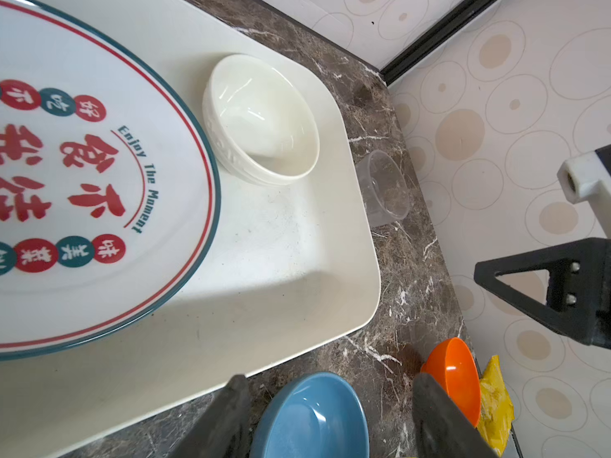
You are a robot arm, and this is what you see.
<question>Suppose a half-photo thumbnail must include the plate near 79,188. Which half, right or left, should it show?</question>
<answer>left</answer>
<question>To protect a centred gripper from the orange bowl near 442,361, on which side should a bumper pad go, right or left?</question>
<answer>right</answer>
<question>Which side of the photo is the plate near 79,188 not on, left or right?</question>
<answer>right</answer>
